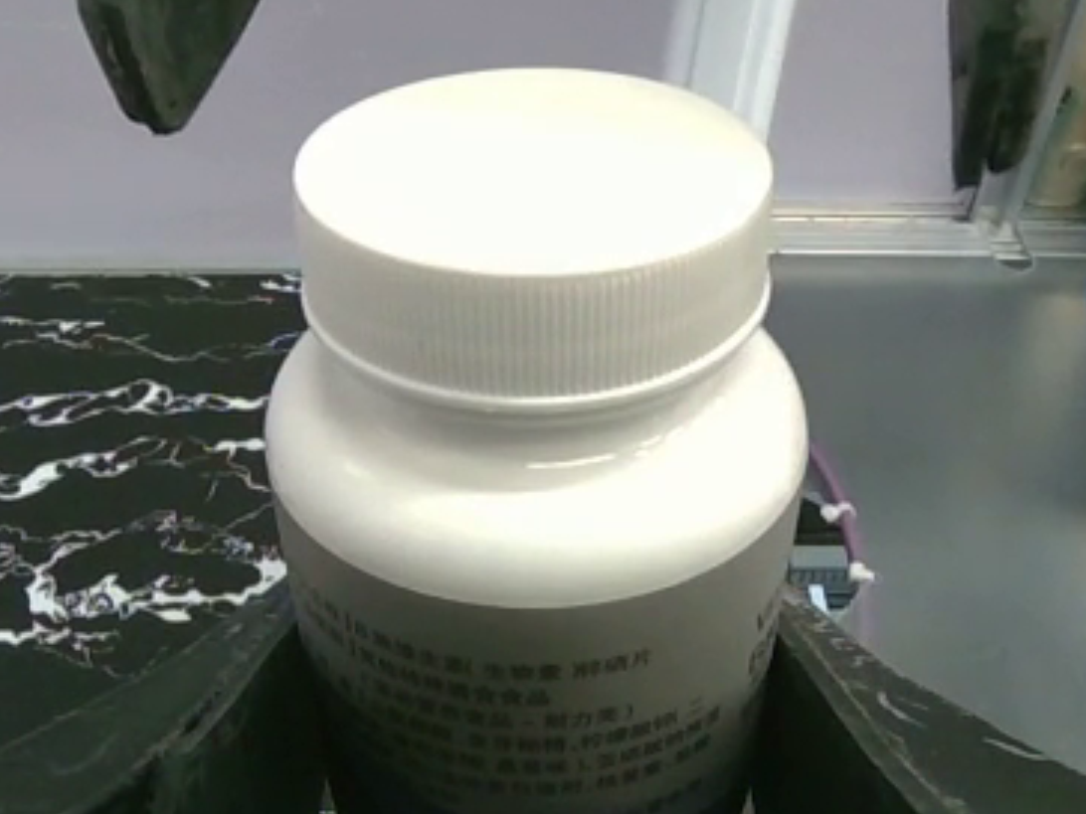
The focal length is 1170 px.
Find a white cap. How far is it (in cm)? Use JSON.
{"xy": [523, 237], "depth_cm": 8.4}
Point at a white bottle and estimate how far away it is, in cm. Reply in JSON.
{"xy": [535, 415], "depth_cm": 8.7}
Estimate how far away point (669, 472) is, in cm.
9.4
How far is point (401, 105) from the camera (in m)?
0.10
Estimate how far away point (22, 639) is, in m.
0.54
